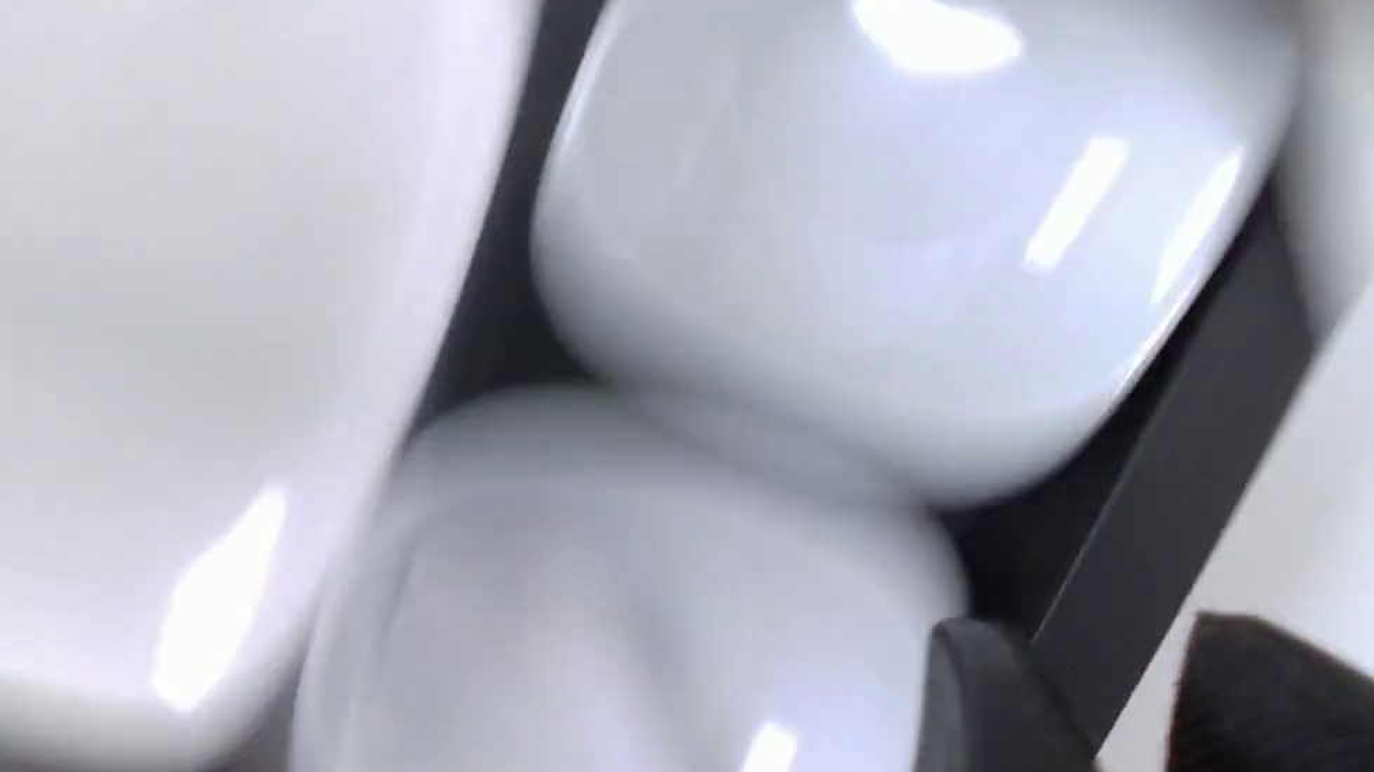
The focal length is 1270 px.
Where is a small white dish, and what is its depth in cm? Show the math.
Pixel: (919, 132)
Edges: (602, 19), (1218, 259)
Span in pixels = √((1218 − 602)² + (259 − 19)²) = 661 px
Physical span ≈ 13.2 cm
Depth = focal length × physical span ÷ span in pixels = 1270 × 13.2 ÷ 661 = 25.4 cm
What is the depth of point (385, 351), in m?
0.255
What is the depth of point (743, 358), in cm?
26.0
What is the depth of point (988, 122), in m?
0.252
